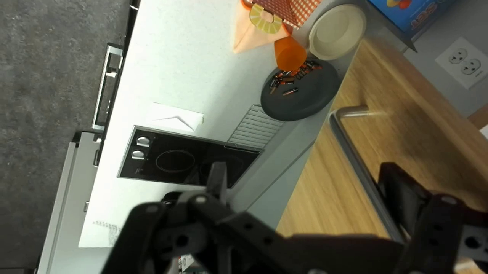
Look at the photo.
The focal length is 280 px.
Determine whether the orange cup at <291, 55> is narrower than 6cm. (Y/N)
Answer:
N
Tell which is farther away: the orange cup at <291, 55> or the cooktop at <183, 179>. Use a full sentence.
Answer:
Of the orange cup at <291, 55> and the cooktop at <183, 179>, the one sitting further away is the cooktop.
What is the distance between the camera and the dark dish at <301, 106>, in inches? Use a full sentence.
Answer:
Seen from the camera, the dark dish at <301, 106> lies at a depth of 38.2in.
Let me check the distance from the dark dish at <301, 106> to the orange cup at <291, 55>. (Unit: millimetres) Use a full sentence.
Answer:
Measured in 3D, the distance from the dark dish at <301, 106> to the orange cup at <291, 55> is 275mm.
